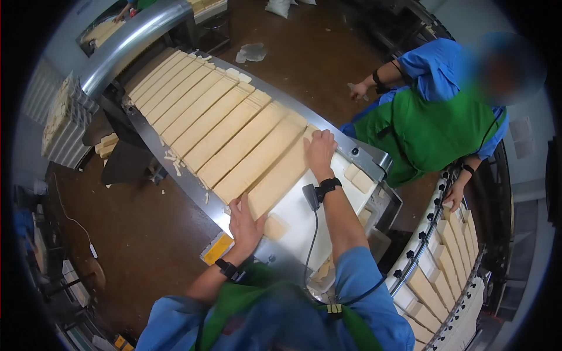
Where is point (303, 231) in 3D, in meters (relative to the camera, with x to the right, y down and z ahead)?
(0.050, 0.161, 0.558)

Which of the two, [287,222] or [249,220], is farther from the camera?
[287,222]

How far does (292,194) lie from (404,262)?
57.8 cm

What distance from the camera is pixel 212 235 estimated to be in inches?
52.28

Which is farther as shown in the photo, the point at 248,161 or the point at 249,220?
the point at 248,161

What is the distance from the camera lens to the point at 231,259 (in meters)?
0.415

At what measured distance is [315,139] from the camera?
21.20 inches

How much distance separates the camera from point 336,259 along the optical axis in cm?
36.0

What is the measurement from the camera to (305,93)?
1.841 m

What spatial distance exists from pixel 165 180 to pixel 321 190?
1558 millimetres

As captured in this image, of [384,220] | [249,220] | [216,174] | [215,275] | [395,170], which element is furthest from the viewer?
[384,220]

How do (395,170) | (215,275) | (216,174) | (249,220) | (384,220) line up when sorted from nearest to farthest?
(215,275) → (249,220) → (216,174) → (395,170) → (384,220)

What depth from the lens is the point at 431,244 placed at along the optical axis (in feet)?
2.142

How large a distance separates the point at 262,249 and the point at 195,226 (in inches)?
44.64

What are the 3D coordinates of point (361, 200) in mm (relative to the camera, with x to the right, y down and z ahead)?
(272, 71, 618)

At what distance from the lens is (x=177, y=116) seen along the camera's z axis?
0.582m

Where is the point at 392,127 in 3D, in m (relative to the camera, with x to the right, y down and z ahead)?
(0.431, -0.221, 0.625)

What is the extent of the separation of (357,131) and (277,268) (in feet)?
2.523

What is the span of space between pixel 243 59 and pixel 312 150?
1.997 metres

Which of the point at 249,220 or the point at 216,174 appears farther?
the point at 216,174

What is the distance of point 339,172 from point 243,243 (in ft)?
1.326

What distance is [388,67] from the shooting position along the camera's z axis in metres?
0.582

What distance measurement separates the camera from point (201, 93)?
607mm
